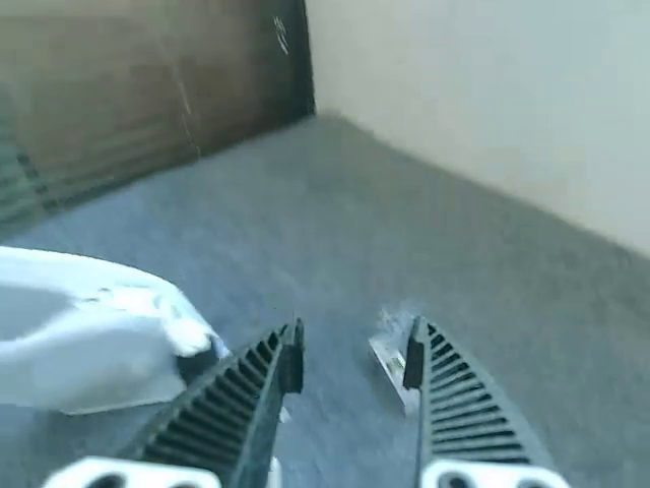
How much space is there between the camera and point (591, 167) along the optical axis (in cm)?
42.9

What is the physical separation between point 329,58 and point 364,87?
0.07 m

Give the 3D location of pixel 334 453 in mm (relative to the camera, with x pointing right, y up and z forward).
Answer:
(-2, -130, 284)

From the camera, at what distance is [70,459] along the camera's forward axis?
0.952 ft

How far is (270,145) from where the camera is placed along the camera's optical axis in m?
0.64

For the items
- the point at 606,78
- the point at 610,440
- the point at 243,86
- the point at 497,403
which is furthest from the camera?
the point at 243,86

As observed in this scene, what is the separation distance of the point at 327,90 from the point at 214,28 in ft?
0.58

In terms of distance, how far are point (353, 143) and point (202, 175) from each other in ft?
0.68

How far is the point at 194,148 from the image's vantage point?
65.6 cm

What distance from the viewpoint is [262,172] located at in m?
0.58

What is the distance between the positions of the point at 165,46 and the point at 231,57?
3.51 inches

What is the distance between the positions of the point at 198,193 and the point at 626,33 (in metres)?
0.44

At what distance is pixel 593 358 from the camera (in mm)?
329

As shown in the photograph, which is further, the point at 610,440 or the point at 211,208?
the point at 211,208

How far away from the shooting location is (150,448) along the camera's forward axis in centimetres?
7.9

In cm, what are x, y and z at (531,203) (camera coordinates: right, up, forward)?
(20.8, 4.4, 49.3)

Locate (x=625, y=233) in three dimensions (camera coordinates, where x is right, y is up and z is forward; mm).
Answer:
(269, 10, 430)

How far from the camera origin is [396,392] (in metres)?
0.32

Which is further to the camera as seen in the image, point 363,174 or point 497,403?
point 363,174

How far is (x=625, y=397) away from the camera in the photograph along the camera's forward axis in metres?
0.30

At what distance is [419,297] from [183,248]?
0.783 feet

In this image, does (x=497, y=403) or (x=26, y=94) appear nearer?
(x=497, y=403)

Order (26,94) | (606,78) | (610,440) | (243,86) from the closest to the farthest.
(610,440)
(606,78)
(26,94)
(243,86)
